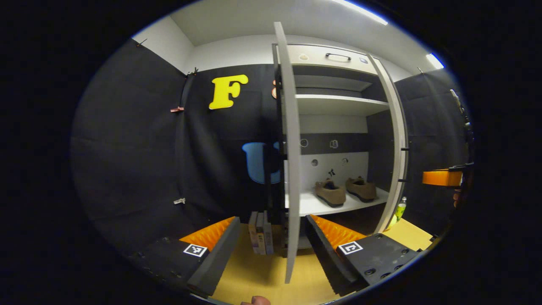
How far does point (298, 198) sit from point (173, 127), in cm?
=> 97.6
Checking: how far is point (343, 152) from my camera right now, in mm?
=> 672
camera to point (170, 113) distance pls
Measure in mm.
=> 720
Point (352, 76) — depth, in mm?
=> 443
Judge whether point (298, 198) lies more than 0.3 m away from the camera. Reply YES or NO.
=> NO.
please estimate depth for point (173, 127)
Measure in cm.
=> 75.6
